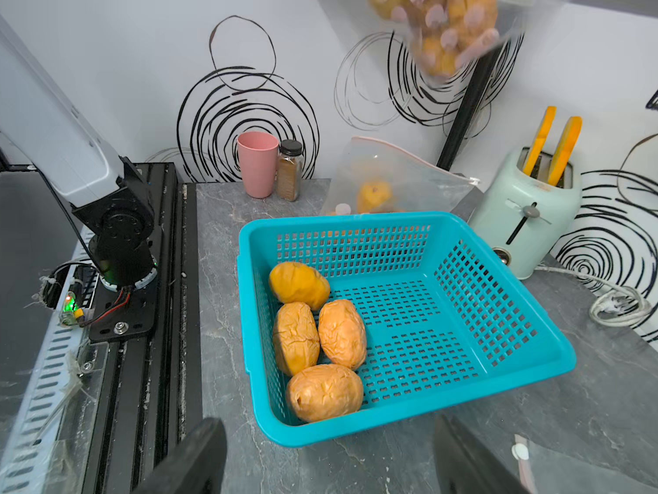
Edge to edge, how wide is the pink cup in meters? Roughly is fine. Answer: 0.07 m
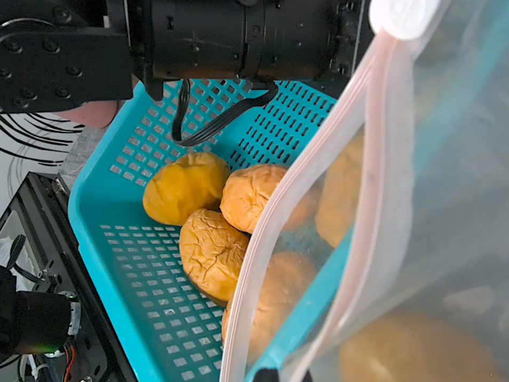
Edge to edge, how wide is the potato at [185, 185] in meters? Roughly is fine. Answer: 0.05 m
